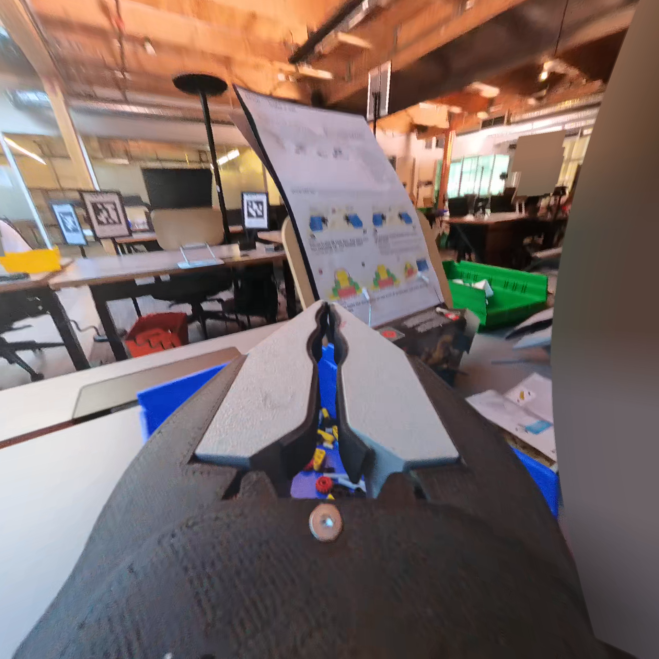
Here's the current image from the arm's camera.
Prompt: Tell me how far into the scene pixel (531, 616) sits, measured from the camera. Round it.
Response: about 0.04 meters

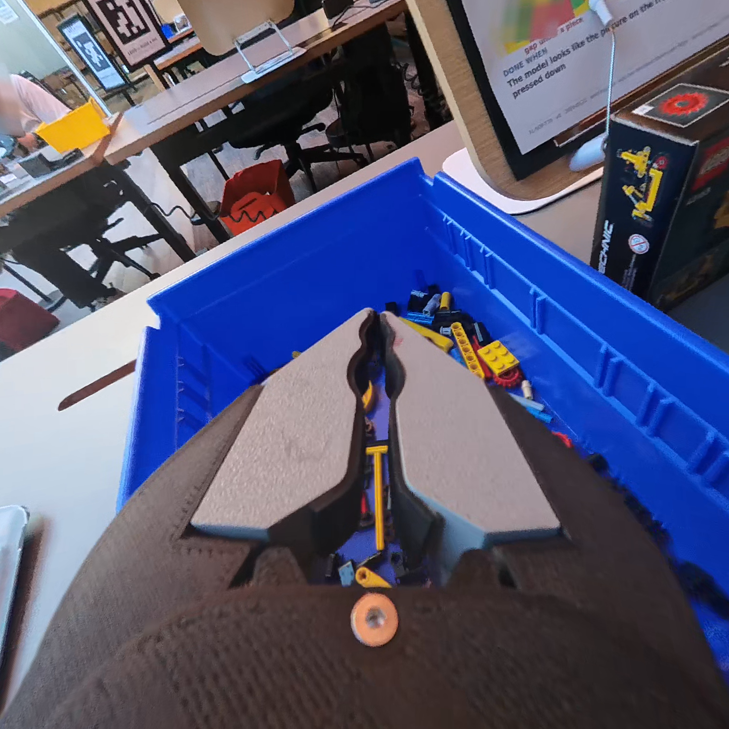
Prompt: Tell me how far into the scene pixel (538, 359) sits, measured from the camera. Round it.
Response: about 0.21 meters

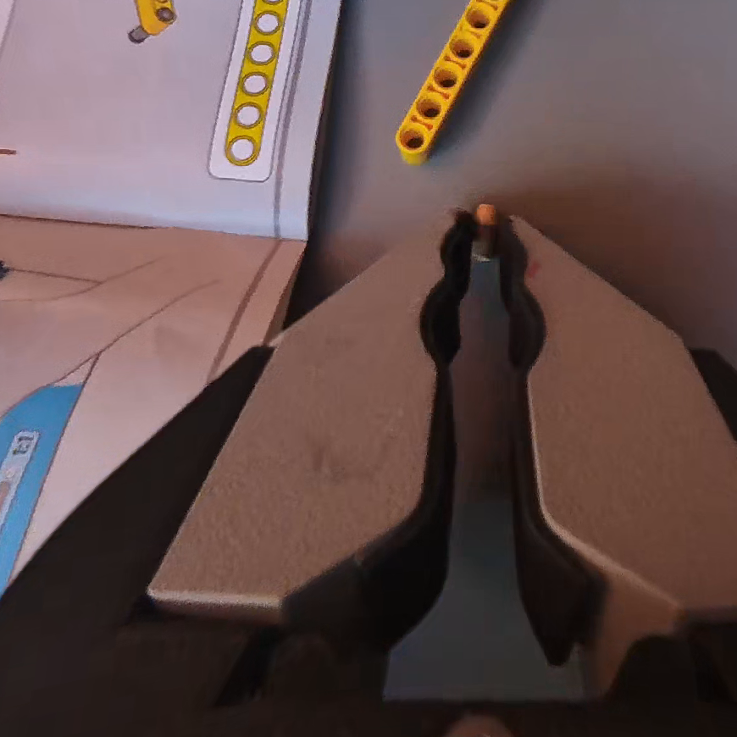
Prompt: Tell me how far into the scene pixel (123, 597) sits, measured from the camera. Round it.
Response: about 0.07 meters

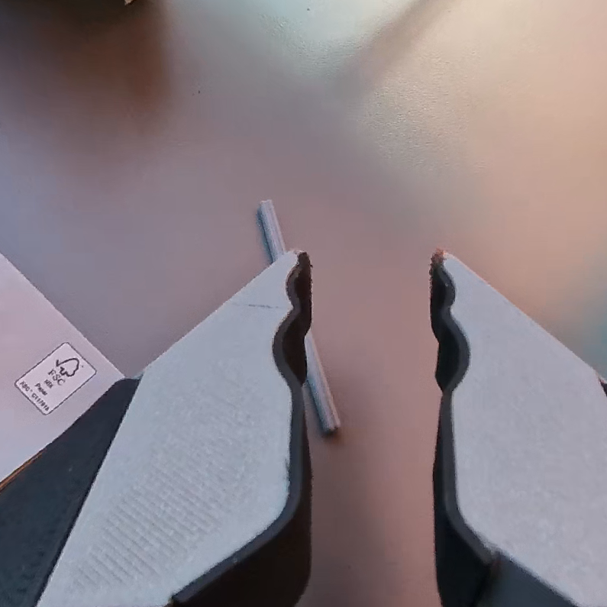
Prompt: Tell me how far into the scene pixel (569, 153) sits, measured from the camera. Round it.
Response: about 0.22 meters

